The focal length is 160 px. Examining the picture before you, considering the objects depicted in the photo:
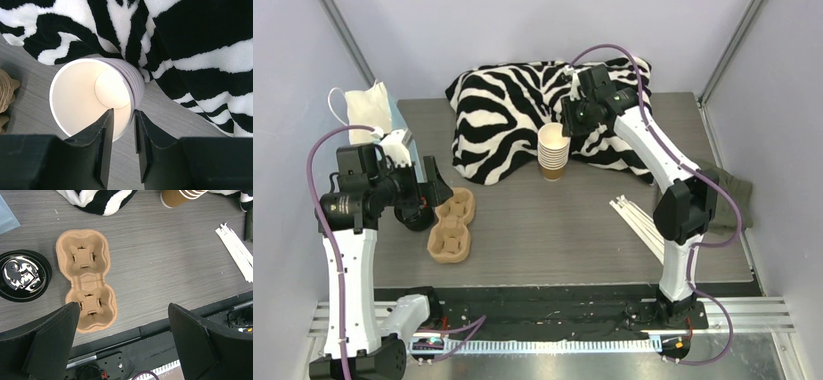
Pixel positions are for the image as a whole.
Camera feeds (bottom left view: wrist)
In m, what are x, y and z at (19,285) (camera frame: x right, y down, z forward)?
(-0.193, 0.000, 0.278)

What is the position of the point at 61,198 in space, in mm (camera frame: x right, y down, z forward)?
(-156, -209, 366)

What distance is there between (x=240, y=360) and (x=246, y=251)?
671 millimetres

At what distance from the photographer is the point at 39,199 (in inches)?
13.84

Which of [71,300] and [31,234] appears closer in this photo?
[71,300]

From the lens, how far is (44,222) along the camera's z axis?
357mm

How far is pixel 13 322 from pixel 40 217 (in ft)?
0.813

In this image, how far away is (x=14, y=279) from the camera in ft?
0.900

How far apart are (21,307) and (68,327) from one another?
0.301m

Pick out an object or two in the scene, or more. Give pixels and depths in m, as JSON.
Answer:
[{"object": "pulp cup carrier", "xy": [87, 281], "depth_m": 0.321}]

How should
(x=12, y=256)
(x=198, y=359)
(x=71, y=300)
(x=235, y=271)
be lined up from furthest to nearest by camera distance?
1. (x=235, y=271)
2. (x=71, y=300)
3. (x=12, y=256)
4. (x=198, y=359)

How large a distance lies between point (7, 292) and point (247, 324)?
0.743 m

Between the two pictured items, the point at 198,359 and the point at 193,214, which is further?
the point at 193,214

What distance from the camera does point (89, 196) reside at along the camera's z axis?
0.342m

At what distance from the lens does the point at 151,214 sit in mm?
446

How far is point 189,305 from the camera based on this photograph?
0.507 m

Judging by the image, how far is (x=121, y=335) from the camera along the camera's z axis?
44.8cm

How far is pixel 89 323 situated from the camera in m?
0.334
